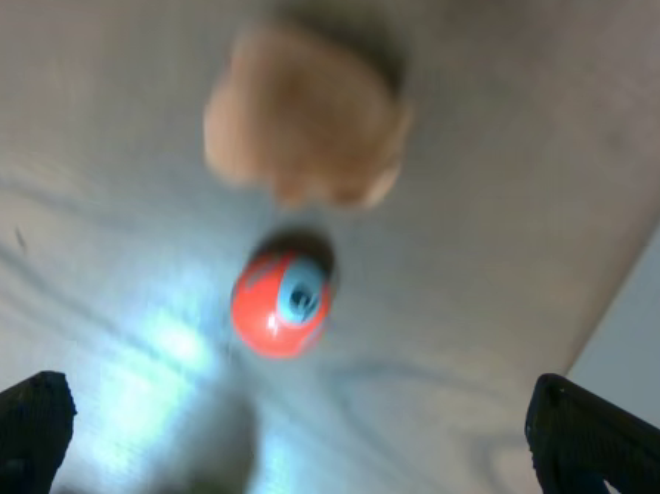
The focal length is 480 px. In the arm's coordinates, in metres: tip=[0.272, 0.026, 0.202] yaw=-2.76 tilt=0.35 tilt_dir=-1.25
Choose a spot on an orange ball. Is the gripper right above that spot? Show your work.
Orange ball: pixel (281, 301)
Where the gripper would land: (283, 256)
Error right in the picture ≈ -0.001 m
Error up in the picture ≈ -0.021 m
Picture right, in the arm's axes = (cos(yaw), sin(yaw)) = (cos(-2.76), sin(-2.76)) = (-0.928, -0.372)
Picture up, in the arm's axes = (-sin(yaw), cos(yaw)) = (0.372, -0.928)
Move = error right × picture right + error up × picture up = -0.001 × (-0.928, -0.372) + (-0.021) × (0.372, -0.928) = (-0.007, 0.020) m
Target = tip + move = (0.272, 0.026) + (-0.007, 0.020) = (0.265, 0.046) m
Distance to move = √((-0.007)² + 0.020²) = 0.021 m
Lined up (within 0.02 m)? 0.021 ≥ 0.02, so no
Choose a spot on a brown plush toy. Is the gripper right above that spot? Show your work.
Brown plush toy: pixel (307, 118)
Where the gripper would land: (283, 256)
Error right in the picture ≈ 0.010 m
Error up in the picture ≈ 0.070 m
Picture right, in the arm's axes = (cos(yaw), sin(yaw)) = (cos(-2.76), sin(-2.76)) = (-0.928, -0.372)
Picture up, in the arm's axes = (-sin(yaw), cos(yaw)) = (0.372, -0.928)
Move = error right × picture right + error up × picture up = 0.010 × (-0.928, -0.372) + 0.070 × (0.372, -0.928) = (0.017, -0.069) m
Target = tip + move = (0.272, 0.026) + (0.017, -0.069) = (0.289, -0.043) m
Distance to move = √(0.017² + (-0.069)²) = 0.071 m
Lined up (within 0.02 m)? 0.071 ≥ 0.02, so no
